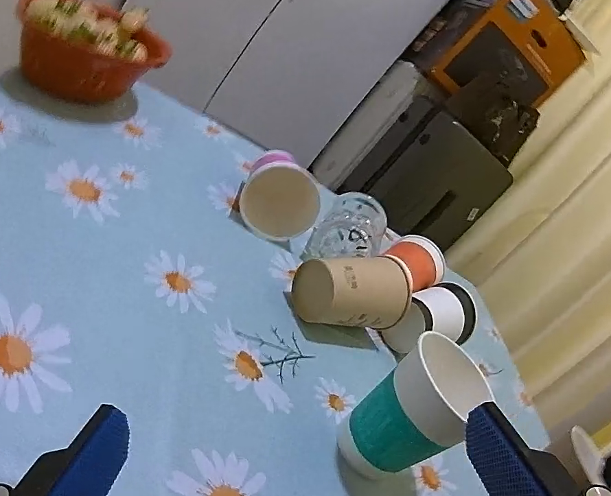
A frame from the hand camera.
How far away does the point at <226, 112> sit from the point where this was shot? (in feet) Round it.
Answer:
about 5 feet
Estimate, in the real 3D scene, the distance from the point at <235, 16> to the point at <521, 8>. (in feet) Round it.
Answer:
about 3 feet
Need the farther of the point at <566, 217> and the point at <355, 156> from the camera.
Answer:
the point at <355, 156>
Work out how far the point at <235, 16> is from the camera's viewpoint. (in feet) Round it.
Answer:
about 5 feet
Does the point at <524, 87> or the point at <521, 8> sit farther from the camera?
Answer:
the point at <524, 87>
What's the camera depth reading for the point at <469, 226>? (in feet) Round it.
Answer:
about 5 feet
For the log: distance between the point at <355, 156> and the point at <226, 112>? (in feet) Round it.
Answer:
about 2 feet
